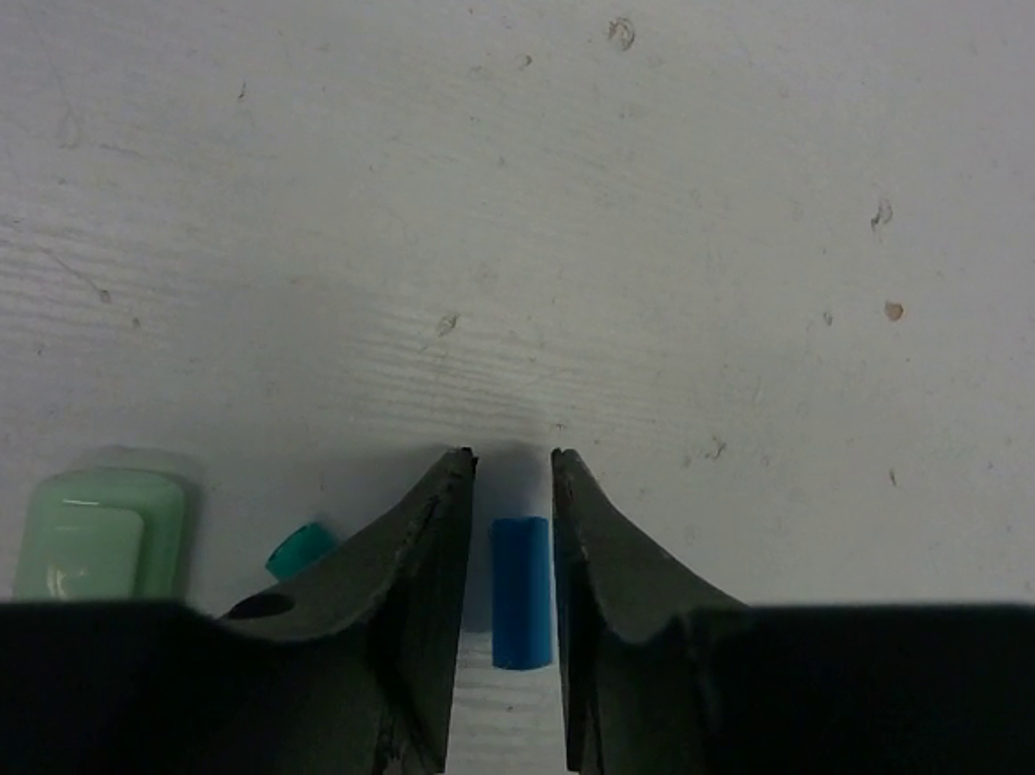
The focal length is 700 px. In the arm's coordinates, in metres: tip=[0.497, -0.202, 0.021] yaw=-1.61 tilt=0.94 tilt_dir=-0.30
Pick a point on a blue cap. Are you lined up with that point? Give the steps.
Blue cap: pixel (522, 578)
Where the gripper would land, going straight down: (510, 463)
Gap right in the image ≈ -0.002 m
Gap up in the image ≈ -0.022 m
Image right, in the arm's axes = (cos(yaw), sin(yaw)) = (cos(-1.61), sin(-1.61)) = (-0.039, -0.999)
Image up, in the arm's axes = (-sin(yaw), cos(yaw)) = (0.999, -0.039)
Move = gap right · image right + gap up · image up = -0.002 · (-0.039, -0.999) + (-0.022) · (0.999, -0.039) = (-0.022, 0.003) m
New position = tip + move = (0.497, -0.202) + (-0.022, 0.003) = (0.475, -0.199) m
Distance to move = √((-0.022)² + 0.003²) = 0.022 m
Lined up (within 0.02 m)? 0.022 ≥ 0.02, so no
